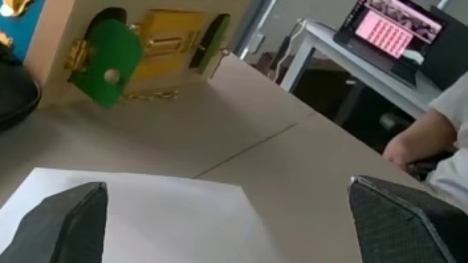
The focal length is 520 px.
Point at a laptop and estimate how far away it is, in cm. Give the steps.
Pixel: (387, 29)
Edge pixels: (352, 10), (427, 53)
Size in the image = √((427 − 352)² + (53 − 10)²) = 86 px
Real size ≈ 26.8 cm
Distance from the camera = focal length × real size / size in the image = 520 × 26.8 / 86 = 162.0 cm
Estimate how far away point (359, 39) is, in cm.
167.1
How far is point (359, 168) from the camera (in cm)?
69.0
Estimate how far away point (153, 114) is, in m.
0.53
